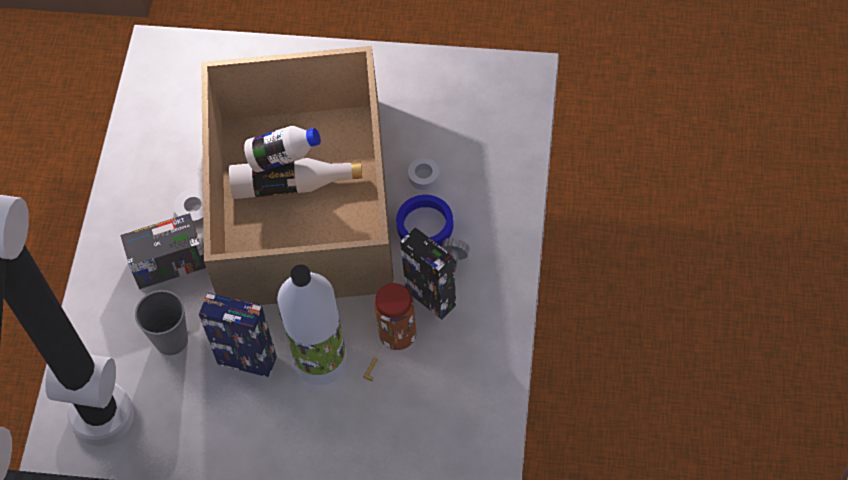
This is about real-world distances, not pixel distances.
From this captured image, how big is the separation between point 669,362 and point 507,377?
865 millimetres

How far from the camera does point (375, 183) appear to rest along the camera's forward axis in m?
2.73

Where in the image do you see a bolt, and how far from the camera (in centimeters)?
[456,249], 261.7 centimeters

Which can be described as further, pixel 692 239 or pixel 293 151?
pixel 692 239

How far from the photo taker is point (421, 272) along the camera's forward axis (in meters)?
2.50

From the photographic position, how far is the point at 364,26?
3789mm

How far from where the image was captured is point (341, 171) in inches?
106.05

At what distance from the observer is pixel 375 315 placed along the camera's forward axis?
2.60m

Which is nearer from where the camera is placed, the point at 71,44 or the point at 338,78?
the point at 338,78

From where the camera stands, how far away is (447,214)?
8.749ft

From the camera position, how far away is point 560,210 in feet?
11.50

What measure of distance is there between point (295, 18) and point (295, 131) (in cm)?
125.1

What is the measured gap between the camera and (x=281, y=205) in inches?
106.88

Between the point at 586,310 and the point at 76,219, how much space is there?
119.6 centimetres

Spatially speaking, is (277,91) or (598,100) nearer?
(277,91)

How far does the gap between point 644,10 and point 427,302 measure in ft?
4.83

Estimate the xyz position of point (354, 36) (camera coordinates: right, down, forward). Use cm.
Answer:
(-17.2, -50.3, 377.5)

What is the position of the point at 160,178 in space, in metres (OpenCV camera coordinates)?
(-0.475, -0.111, 2.757)
